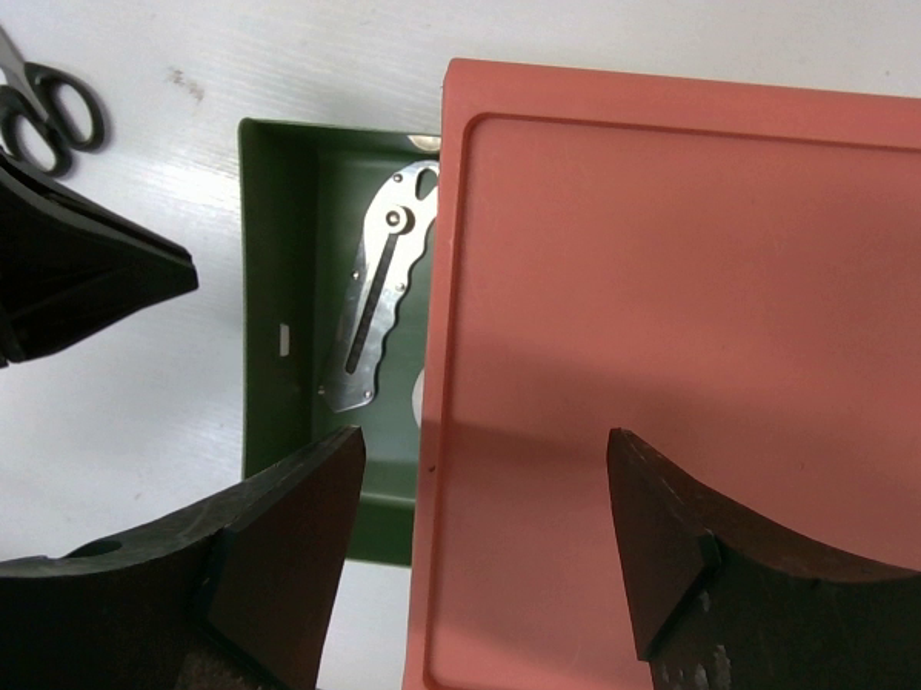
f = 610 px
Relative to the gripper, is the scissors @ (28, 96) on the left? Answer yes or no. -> yes
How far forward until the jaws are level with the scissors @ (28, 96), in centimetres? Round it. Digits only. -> 28
